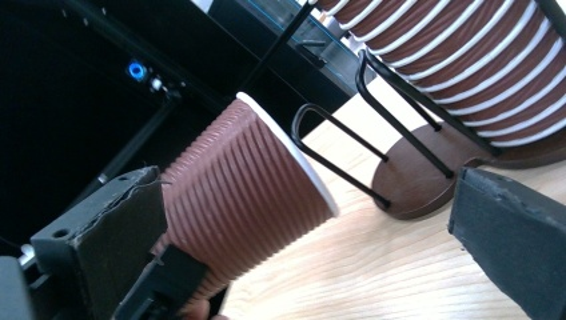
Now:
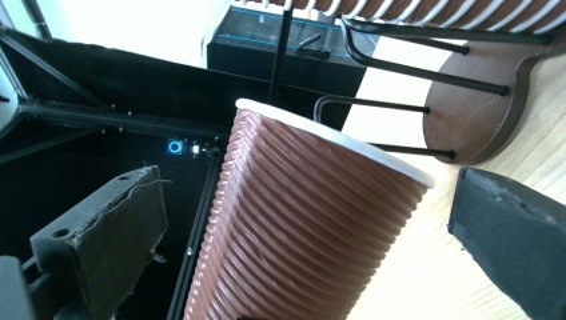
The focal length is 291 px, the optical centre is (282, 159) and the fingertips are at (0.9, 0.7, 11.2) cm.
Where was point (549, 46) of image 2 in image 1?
[495, 157]
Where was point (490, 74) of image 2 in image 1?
[446, 155]
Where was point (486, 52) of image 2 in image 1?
[451, 138]
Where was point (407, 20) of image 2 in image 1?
[413, 82]
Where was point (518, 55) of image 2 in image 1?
[472, 153]
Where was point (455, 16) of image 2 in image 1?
[449, 100]
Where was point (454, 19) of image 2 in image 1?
[447, 101]
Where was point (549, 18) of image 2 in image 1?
[507, 137]
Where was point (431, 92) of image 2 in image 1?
[396, 146]
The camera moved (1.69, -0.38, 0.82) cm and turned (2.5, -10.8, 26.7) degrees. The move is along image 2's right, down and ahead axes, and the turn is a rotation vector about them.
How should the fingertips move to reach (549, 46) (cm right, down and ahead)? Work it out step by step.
Match in image 1: (495, 157)
Lens distortion: small
Corrected for the turn = (495, 157) rotated by (-2.5, 10.8, -26.7) degrees = (563, 45)
Shift in x = 563 - 549 = 14 px
Pixels from centre = 563 - 282 = 281 px
Depth = (focal length * move right - pixels from centre * move ahead) / shift = (291 * 1.69 - 281 * 0.82) / 14 = (491.79 - 230.42) / 14 = 261.37 / 14 = 18.7 cm
Right of the camera: about 17.3 cm
Down from the camera: about -7.4 cm
Offset = (right, down, depth) - fingertips = (17.3, -7.4, 18.7) - (0.9, 0.7, 11.2) = (16.4, -8.1, 7.5) cm
Between the fingers? no
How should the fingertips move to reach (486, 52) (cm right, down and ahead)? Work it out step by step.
Match in image 1: (451, 138)
Lens distortion: small, but the parallax is too slight for a reliable depth
Depth by eye: about 22.6 cm
Right of the camera: about 16.1 cm
Down from the camera: about -8.4 cm
Offset = (right, down, depth) - fingertips = (16.1, -8.4, 22.6) - (0.9, 0.7, 11.2) = (15.2, -9.1, 11.4) cm
Between the fingers? no
